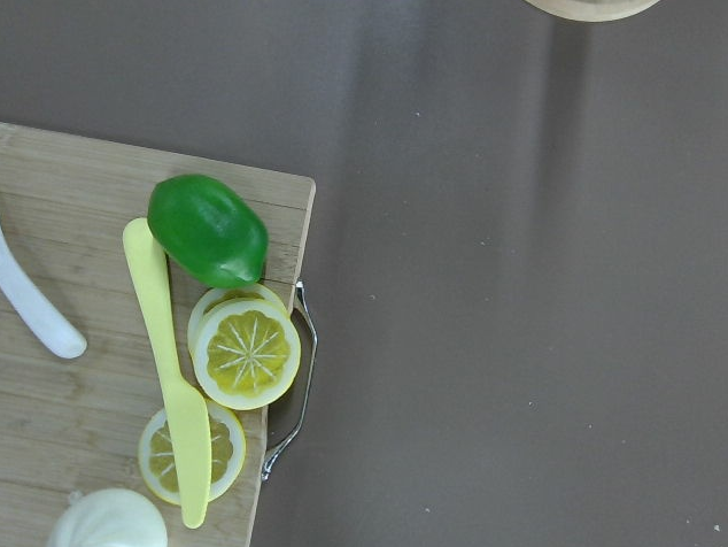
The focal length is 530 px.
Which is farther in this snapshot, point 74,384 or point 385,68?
point 385,68

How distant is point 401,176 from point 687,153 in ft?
0.605

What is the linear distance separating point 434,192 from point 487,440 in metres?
0.155

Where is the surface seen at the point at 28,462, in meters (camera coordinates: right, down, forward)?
(-0.187, 0.105, 0.294)

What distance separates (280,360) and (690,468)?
0.840ft

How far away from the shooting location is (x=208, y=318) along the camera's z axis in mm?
290

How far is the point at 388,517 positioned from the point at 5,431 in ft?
0.731

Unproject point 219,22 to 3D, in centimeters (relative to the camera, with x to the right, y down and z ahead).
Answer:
(-9.2, -16.0, 33.8)

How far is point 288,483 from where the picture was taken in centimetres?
31.3

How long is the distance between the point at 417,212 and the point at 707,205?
0.608 ft

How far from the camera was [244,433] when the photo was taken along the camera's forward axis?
0.977ft

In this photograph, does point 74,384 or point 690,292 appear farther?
point 690,292

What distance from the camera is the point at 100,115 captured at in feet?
1.082

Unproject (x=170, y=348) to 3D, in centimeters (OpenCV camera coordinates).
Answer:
(-10.7, 4.2, 29.4)

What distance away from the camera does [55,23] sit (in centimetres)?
33.5

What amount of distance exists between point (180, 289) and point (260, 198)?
6.9 centimetres

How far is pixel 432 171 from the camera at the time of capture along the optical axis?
333 millimetres

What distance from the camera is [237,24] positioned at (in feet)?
1.109

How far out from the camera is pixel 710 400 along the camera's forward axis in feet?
1.066

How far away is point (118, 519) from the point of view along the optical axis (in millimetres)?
268
